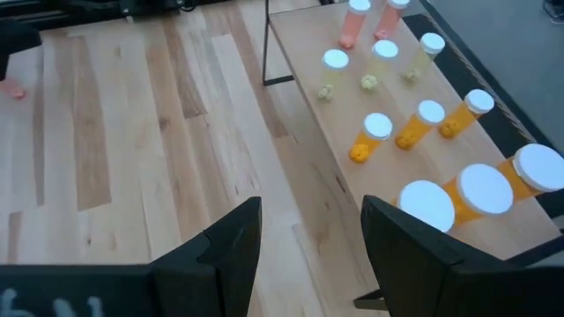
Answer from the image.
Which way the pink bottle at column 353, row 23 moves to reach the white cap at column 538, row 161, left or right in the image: right.
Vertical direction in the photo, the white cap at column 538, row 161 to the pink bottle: up.
